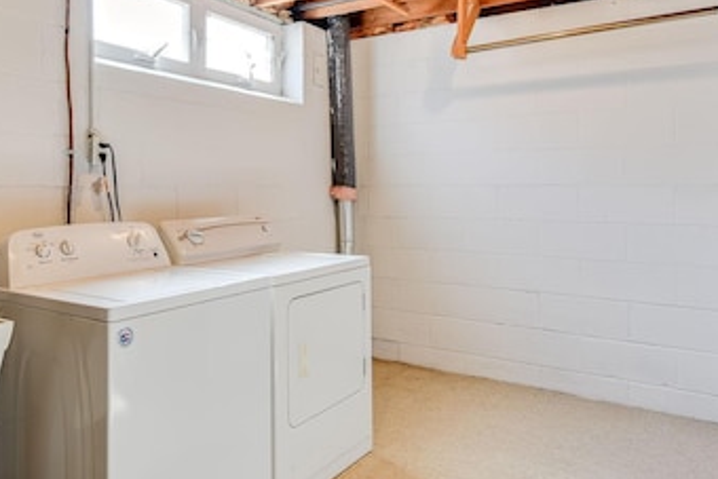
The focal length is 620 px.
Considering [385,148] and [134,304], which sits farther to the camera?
[385,148]

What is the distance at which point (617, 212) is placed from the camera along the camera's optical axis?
3314 millimetres

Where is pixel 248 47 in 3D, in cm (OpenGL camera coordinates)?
(-63, 108, -336)

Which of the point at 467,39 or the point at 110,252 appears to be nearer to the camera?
the point at 110,252

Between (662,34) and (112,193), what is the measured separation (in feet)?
8.77

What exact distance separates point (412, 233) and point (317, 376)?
171 cm

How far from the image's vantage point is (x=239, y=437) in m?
1.92

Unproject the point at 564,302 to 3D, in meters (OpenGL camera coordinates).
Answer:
(1.07, -0.32, -3.49)

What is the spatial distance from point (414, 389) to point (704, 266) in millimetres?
1534

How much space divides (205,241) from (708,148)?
7.76ft

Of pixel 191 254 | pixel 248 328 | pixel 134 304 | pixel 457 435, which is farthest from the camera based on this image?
pixel 457 435

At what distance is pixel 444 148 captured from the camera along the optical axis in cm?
373

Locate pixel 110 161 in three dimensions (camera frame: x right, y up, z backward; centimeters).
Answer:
(-97, 31, -230)

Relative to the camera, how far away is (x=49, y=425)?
1636mm

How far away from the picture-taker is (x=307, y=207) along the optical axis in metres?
3.61

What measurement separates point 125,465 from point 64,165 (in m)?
1.11

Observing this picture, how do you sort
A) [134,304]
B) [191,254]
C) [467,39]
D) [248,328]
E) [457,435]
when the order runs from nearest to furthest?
[134,304]
[248,328]
[191,254]
[457,435]
[467,39]

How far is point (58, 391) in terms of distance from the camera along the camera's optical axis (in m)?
1.61

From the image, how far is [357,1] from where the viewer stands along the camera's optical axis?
340 centimetres

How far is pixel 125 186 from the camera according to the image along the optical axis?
238 centimetres

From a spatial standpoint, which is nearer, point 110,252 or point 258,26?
point 110,252

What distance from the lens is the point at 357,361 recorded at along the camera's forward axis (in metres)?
2.59

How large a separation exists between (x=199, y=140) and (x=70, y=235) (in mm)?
957
